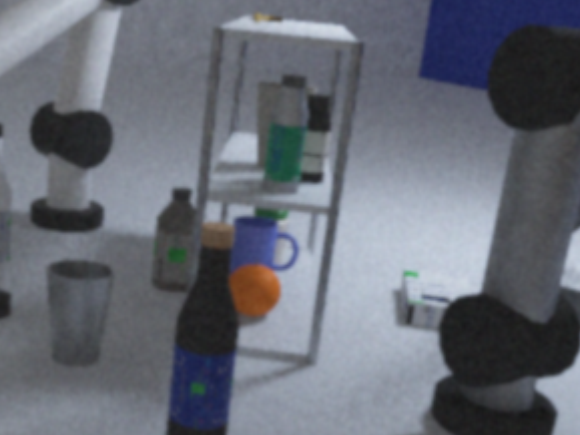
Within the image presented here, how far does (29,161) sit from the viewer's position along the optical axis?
2.11m

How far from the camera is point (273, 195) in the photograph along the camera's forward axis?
43.72 inches

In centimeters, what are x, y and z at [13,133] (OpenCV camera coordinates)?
(-76.1, -23.4, 244.3)

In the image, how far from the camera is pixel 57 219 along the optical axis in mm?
1554

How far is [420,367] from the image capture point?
3.832 ft

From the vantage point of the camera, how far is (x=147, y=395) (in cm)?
97.9

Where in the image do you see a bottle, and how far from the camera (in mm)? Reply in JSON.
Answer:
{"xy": [316, 139], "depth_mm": 1192}

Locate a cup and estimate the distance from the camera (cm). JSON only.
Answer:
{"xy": [79, 309], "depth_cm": 100.1}

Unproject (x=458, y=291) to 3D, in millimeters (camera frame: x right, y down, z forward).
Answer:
(252, 113, 1393)

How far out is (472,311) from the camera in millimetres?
975

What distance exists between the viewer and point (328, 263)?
109.5 centimetres

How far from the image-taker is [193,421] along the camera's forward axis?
83.6 cm
